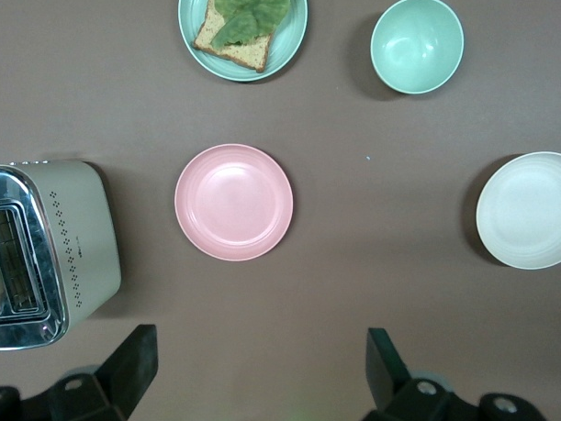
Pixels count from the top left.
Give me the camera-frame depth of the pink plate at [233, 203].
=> about 61.7 cm
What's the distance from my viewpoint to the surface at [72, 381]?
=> about 10.8 cm
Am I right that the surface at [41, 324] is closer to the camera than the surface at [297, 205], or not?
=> yes
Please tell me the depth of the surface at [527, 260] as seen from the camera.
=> about 59.1 cm
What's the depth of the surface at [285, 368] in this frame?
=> about 66.6 cm
